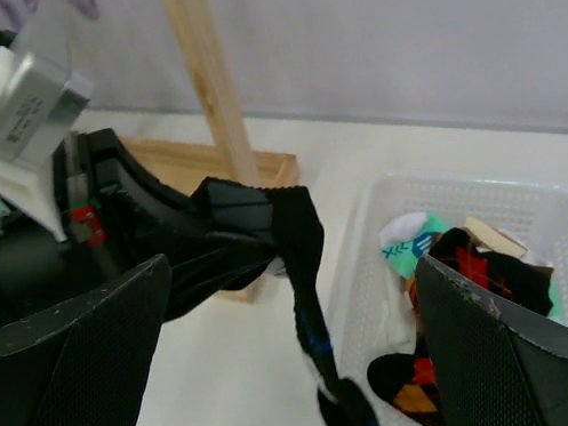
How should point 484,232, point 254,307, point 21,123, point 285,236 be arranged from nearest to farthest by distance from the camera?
1. point 21,123
2. point 285,236
3. point 484,232
4. point 254,307

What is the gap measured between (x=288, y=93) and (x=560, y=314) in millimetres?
565

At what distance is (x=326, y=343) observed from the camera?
284 millimetres

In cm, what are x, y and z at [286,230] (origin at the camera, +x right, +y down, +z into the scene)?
(0.2, 1.0, 25.7)

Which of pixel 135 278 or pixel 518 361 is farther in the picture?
pixel 135 278

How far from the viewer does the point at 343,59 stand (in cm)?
74.2

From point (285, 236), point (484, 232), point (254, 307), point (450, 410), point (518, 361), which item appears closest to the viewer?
point (518, 361)

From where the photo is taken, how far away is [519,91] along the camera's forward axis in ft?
2.306

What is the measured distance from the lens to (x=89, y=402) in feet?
0.308

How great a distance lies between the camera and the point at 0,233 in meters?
0.206

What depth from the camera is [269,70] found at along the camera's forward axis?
79.7 cm

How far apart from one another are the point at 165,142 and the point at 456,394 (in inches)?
28.66

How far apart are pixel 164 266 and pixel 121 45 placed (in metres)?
0.808

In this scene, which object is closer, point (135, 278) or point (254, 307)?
point (135, 278)

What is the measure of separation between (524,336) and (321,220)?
597 mm

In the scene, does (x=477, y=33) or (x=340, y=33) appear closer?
(x=477, y=33)

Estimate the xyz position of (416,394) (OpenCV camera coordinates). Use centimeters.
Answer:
(14.1, 19.2, 47.1)

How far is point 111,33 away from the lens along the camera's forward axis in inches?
32.32

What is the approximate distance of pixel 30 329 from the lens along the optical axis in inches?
3.45

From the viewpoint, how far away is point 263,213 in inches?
10.14

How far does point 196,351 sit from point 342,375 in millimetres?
221

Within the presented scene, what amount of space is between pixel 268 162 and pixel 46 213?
541 millimetres

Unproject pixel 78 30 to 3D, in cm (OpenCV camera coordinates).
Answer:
(-38.2, -34.0, 83.4)
